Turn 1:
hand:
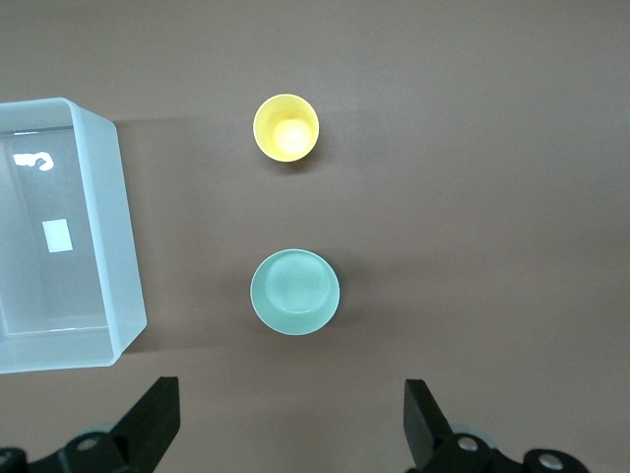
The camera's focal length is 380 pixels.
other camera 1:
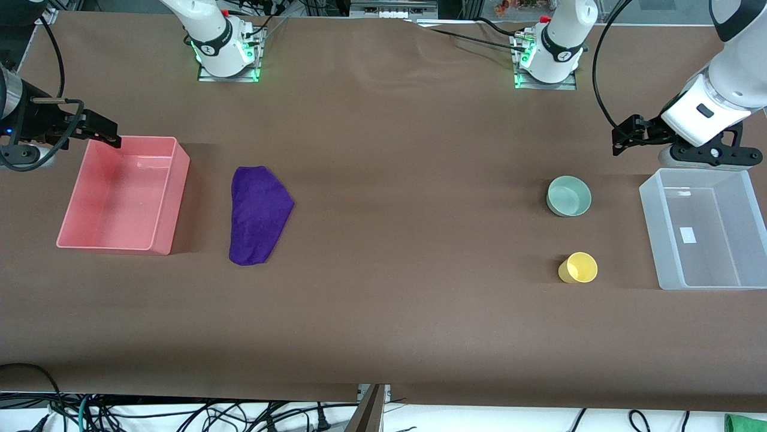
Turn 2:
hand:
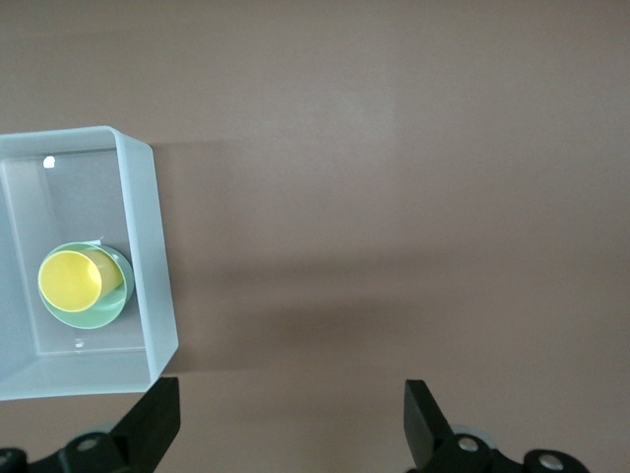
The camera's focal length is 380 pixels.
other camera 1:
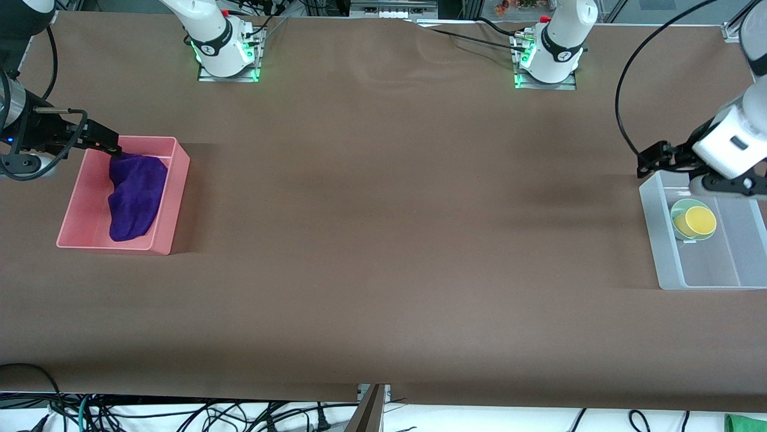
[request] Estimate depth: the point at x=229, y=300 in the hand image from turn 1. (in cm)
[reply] 56 centimeters
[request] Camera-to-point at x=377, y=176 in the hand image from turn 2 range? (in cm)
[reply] 52 centimeters
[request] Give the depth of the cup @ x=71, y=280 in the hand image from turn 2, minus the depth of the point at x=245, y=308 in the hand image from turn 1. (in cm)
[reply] -9 centimeters
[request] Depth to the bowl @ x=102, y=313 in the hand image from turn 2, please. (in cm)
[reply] 51 centimeters
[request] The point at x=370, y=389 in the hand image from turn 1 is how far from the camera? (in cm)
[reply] 58 centimeters
